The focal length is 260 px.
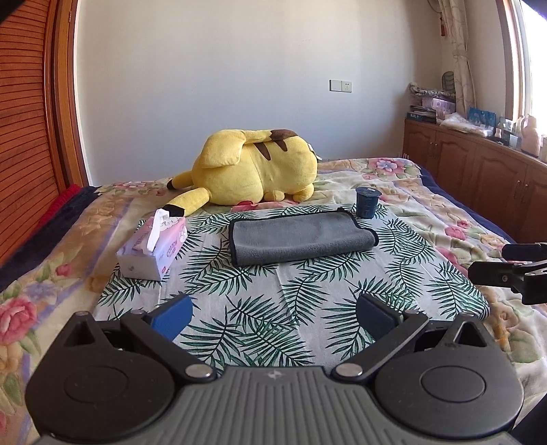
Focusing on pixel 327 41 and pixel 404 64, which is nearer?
pixel 327 41

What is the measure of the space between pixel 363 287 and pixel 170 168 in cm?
165.0

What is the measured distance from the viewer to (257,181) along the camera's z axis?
733mm

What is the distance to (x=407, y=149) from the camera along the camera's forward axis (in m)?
1.78

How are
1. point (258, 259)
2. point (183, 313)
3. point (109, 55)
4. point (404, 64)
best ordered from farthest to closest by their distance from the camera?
point (404, 64), point (109, 55), point (258, 259), point (183, 313)

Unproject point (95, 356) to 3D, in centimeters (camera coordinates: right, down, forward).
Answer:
(-5.4, 3.6, 5.6)

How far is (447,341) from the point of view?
0.222 feet

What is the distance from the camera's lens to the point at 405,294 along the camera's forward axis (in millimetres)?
377

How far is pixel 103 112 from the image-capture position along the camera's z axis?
52.63 inches

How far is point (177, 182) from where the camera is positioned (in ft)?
2.75

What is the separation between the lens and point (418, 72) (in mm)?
1508

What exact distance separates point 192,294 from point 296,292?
0.17 m

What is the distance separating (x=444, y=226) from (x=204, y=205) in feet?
2.34

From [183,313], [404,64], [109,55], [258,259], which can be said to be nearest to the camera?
[183,313]

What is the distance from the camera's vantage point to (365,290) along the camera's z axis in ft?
1.30

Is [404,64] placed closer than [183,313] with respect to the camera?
No

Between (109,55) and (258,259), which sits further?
(109,55)

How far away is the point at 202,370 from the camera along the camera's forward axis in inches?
2.32

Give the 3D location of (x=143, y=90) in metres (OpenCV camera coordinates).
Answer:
(-0.902, -0.990, 1.336)

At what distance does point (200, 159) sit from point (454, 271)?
68.1 centimetres

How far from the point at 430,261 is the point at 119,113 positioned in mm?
1916

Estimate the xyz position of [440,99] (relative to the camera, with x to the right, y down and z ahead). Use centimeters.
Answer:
(120.2, -101.4, 137.8)

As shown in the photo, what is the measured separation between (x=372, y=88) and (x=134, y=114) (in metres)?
1.72
